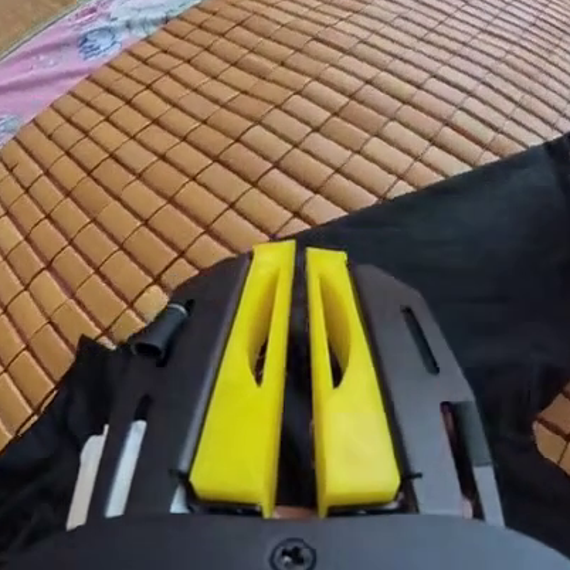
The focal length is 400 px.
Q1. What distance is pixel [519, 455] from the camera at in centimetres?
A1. Depth: 21.3 centimeters.

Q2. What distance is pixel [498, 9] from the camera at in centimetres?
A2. Depth: 39.6 centimeters.

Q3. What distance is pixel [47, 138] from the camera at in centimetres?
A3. Depth: 35.1 centimeters.

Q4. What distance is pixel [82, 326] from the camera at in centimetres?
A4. Depth: 27.4 centimeters.

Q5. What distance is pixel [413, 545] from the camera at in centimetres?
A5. Depth: 4.9 centimeters.

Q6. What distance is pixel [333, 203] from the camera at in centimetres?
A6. Depth: 29.7 centimeters.

